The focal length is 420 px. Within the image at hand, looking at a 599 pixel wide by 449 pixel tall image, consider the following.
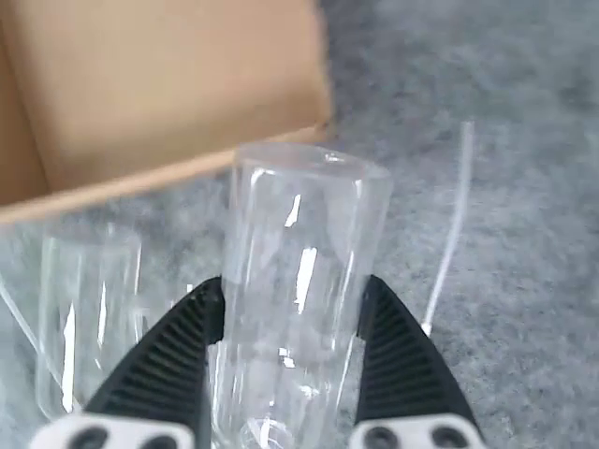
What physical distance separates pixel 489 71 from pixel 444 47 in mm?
22

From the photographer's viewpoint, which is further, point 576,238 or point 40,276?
point 40,276

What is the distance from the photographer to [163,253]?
22.1cm

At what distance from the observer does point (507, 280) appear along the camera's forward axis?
19.3cm

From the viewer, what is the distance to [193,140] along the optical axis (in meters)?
0.207

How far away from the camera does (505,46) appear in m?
0.179

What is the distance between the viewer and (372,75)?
0.190m

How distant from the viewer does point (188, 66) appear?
7.93 inches

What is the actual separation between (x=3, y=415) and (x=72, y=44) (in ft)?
0.744

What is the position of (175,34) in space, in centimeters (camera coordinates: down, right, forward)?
(-9.0, -6.3, 20.0)

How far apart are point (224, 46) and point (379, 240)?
116mm

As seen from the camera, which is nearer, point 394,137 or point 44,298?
point 394,137

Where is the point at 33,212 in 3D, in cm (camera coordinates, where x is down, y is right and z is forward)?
(-0.5, -10.5, 16.2)

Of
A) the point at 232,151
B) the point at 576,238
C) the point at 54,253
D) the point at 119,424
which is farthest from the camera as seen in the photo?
the point at 54,253

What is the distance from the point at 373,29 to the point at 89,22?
0.452 feet

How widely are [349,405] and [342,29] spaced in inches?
6.92

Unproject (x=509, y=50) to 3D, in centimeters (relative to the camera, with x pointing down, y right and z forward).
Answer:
(-7.4, 8.5, 17.9)

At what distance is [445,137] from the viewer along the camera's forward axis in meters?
0.188

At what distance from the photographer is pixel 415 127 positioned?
0.623ft

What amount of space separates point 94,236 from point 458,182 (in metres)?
0.187

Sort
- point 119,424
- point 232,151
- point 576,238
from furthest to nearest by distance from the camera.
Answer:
point 576,238 > point 232,151 > point 119,424

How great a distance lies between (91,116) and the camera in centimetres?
21.5

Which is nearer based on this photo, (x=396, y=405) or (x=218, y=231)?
(x=396, y=405)
